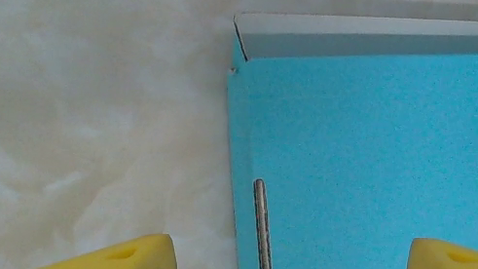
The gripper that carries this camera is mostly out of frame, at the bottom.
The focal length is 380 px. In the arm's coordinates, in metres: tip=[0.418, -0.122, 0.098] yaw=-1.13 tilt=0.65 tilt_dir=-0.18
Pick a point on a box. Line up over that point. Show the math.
Box: pixel (385, 132)
Where the gripper would land: (215, 204)
Error right in the picture: about 0.066 m
Error up in the picture: about 0.032 m
Picture right, in the arm's axes = (cos(yaw), sin(yaw)) = (cos(-1.13), sin(-1.13)) = (0.427, -0.904)
Picture up, in the arm's axes = (-sin(yaw), cos(yaw)) = (0.904, 0.427)
Move = error right * picture right + error up * picture up = 0.066 * (0.427, -0.904) + 0.032 * (0.904, 0.427) = (0.057, -0.046) m
New position = tip + move = (0.418, -0.122) + (0.057, -0.046) = (0.475, -0.168) m
Length of the move = sqrt(0.057^2 + (-0.046)^2) = 0.073 m
Already lined up (within 0.02 m)? 0.073 >= 0.02, so no
